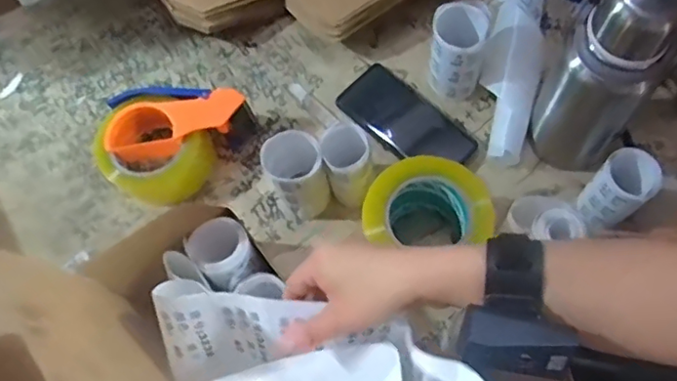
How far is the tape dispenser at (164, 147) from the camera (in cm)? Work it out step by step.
Edges: (95, 135), (253, 135)
True span across the line of sight ≈ 17.2 cm
Span in the image = 253 − 95 = 158 px
Focal length ≈ 570 px
Distance = focal length × true span / span in the image = 570 × 17.2 / 158 = 62.1 cm
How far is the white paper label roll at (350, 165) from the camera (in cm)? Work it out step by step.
Edges: (335, 123), (361, 206)
True span across the line of sight ≈ 9.0 cm
Span in the image = √((361 − 335)² + (206 − 123)²) = 87 px
Distance = focal length × true span / span in the image = 570 × 9.0 / 87 = 59.0 cm
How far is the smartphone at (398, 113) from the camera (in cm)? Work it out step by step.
Edges: (356, 78), (463, 163)
True span across the line of sight ≈ 15.9 cm
Span in the image = √((463 − 356)² + (163 − 78)²) = 137 px
Distance = focal length × true span / span in the image = 570 × 15.9 / 137 = 66.2 cm
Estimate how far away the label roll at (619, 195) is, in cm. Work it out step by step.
Edges: (581, 217), (654, 157)
True span across the line of sight ≈ 9.9 cm
Span in the image = √((654 − 581)² + (217 − 157)²) = 94 px
Distance = focal length × true span / span in the image = 570 × 9.9 / 94 = 60.0 cm
